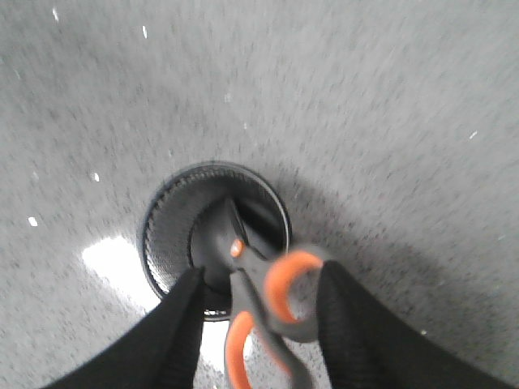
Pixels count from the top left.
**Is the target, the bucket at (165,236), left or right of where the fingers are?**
From what I can see, left.

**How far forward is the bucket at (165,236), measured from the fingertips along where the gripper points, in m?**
0.125 metres in the pointing direction.

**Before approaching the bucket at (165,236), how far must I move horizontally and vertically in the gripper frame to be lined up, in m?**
The gripper should go 0.060 metres to the left and 0.046 metres down.

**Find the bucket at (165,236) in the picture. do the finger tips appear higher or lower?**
The finger tips are lower in the picture.

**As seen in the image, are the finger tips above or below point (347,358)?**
In the image, the finger tips are above point (347,358).

